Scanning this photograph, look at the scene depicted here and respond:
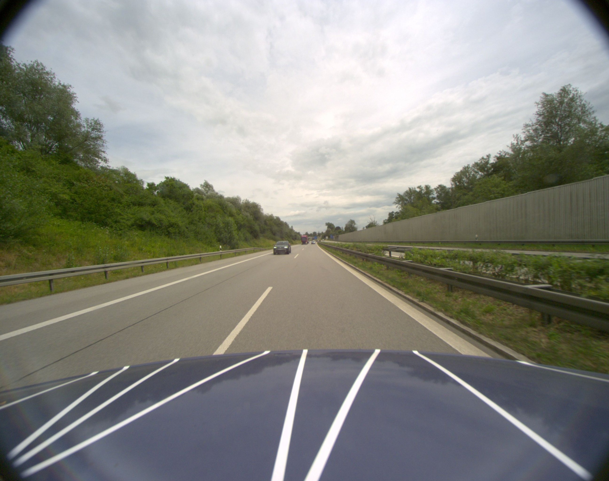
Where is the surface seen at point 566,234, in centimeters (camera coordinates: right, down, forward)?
(1865, -57, 1528)

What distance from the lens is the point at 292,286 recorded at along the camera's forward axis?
775 cm

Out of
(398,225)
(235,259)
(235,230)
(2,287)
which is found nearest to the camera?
(2,287)

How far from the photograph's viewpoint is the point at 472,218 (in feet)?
77.8

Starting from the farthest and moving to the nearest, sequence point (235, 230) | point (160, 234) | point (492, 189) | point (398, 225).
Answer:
point (398, 225), point (235, 230), point (492, 189), point (160, 234)

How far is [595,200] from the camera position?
13682 millimetres

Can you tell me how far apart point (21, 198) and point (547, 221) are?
35.7m

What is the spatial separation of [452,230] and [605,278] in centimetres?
2833

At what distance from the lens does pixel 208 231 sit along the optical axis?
30.0 meters

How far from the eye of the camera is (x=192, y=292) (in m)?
7.14

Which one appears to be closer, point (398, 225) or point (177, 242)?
point (177, 242)

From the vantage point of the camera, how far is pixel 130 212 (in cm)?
1988

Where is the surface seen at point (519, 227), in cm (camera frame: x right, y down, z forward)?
(1862, -130, 1867)

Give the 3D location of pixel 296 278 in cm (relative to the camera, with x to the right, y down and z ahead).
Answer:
(-40, 156, 931)

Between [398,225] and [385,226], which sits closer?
[398,225]

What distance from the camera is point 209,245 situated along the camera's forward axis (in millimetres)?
29477

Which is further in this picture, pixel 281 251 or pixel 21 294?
pixel 281 251

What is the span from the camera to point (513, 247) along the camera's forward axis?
17.0m

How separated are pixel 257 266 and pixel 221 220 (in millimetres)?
22863

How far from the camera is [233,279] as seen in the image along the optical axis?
9.33 meters

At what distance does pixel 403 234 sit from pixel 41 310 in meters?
43.8

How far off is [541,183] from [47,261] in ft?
118

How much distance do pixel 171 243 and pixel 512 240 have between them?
107ft
